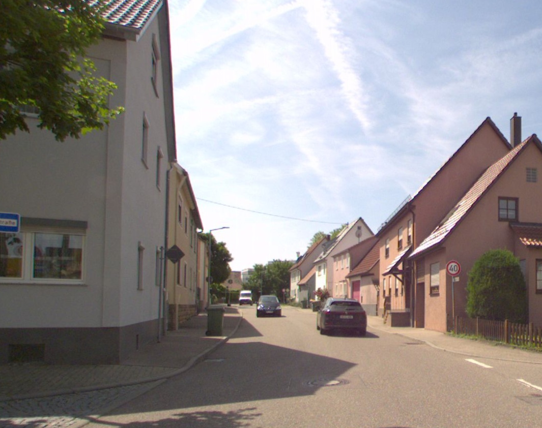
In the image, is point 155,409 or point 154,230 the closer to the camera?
point 155,409

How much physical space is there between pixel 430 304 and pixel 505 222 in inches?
188

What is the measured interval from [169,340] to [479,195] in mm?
12543

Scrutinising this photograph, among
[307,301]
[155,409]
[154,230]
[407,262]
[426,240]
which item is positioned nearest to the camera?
[155,409]

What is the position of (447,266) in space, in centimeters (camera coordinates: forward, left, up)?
(1804, -680, -189)

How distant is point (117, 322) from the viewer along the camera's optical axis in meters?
10.9

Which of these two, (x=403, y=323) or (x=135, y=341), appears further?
(x=403, y=323)

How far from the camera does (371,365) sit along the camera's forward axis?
1040 cm

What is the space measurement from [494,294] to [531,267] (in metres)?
2.62

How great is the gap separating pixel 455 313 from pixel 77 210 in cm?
1325

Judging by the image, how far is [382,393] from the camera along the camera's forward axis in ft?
23.6

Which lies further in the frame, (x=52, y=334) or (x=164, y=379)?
(x=52, y=334)

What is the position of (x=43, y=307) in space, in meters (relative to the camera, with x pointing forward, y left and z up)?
(10.80, 4.14, -1.86)

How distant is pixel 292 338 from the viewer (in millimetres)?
17578

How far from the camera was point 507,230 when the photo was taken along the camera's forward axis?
18.6m

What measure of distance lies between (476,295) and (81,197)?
1222cm

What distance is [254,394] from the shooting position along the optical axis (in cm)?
770

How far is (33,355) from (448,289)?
13.5 meters

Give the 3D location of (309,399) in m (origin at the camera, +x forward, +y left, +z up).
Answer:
(7.11, -0.57, -2.68)

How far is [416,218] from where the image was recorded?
943 inches

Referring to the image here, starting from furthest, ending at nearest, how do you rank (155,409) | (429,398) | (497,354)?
(497,354)
(155,409)
(429,398)

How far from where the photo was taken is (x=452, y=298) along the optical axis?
59.5 ft

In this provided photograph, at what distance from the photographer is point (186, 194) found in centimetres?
2759
